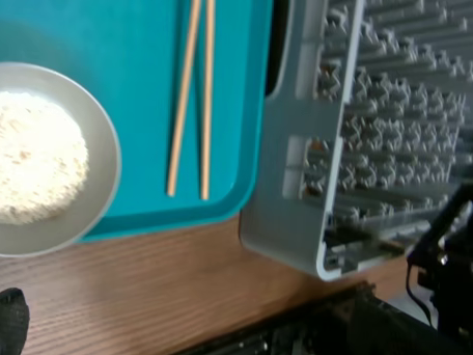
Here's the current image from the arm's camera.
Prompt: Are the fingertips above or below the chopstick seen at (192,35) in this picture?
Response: below

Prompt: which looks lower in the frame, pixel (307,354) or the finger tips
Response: pixel (307,354)

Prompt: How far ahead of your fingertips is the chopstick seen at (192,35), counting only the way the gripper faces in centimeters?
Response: 23.4 cm

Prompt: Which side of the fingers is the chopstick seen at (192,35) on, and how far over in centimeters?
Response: 0.2 cm right

